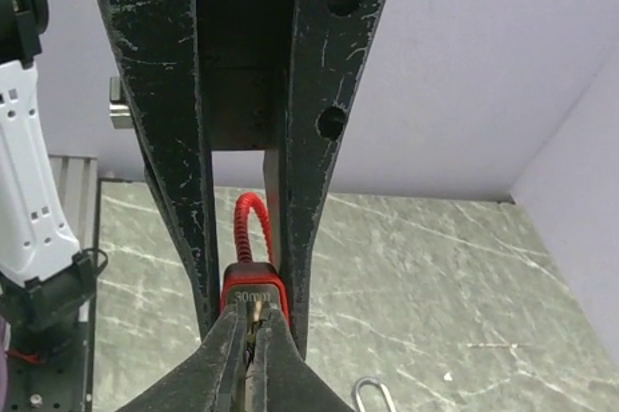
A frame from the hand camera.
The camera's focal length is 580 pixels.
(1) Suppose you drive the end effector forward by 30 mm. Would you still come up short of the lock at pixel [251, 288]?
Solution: No.
